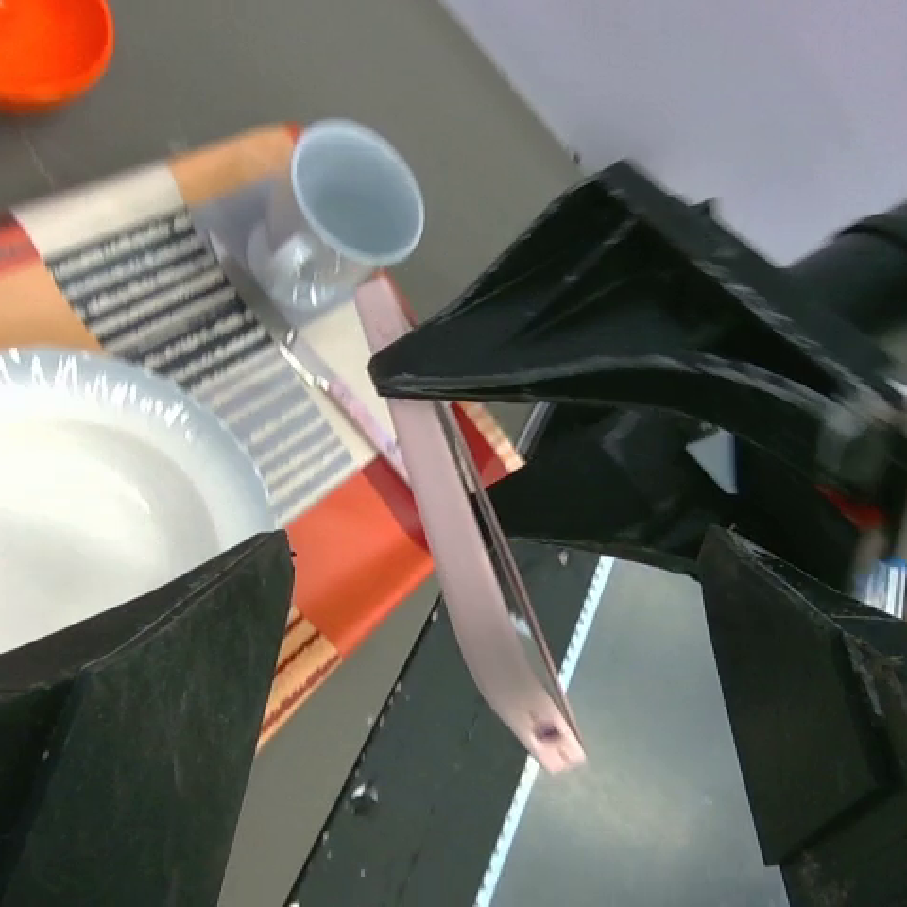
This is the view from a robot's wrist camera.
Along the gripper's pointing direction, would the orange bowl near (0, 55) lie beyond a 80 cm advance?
nope
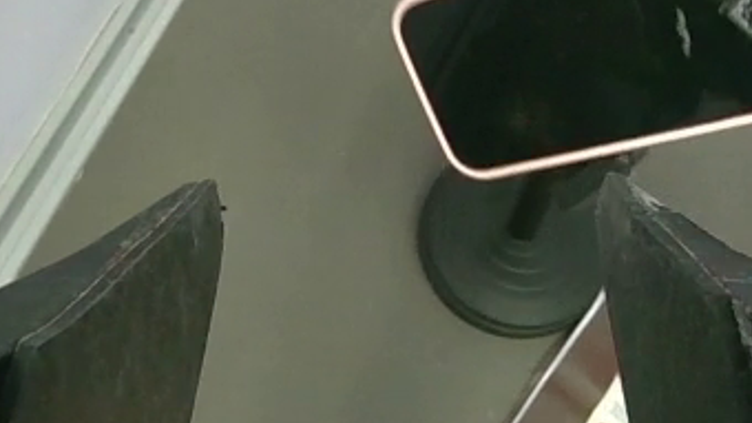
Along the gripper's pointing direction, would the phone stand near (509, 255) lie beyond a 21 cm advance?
nope
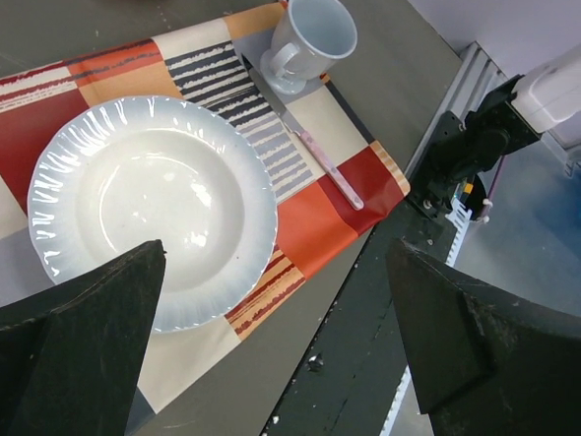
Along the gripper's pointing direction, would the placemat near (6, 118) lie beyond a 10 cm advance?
yep
